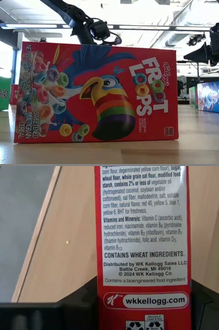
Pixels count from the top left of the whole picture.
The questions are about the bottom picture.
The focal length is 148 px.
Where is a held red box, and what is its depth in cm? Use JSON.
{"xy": [143, 243], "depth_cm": 6.6}
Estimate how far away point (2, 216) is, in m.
1.23
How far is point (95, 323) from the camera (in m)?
0.06
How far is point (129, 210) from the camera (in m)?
0.07
